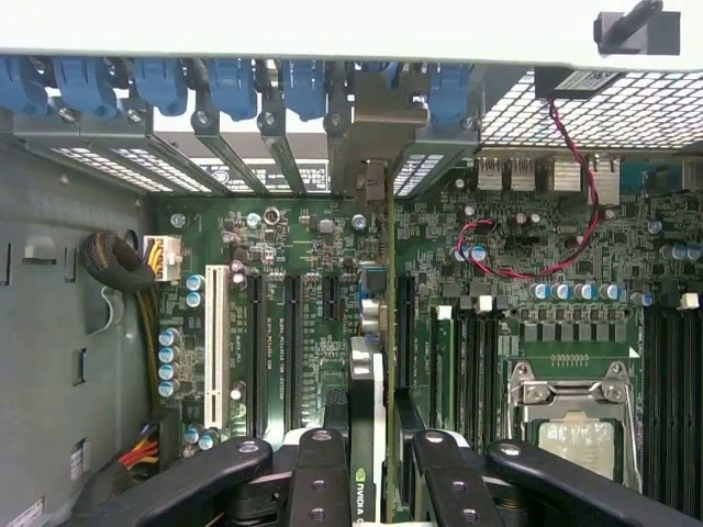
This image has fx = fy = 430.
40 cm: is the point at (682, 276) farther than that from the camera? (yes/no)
no
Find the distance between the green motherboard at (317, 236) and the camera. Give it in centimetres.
24.1 cm
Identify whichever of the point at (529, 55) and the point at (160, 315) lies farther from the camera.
the point at (160, 315)
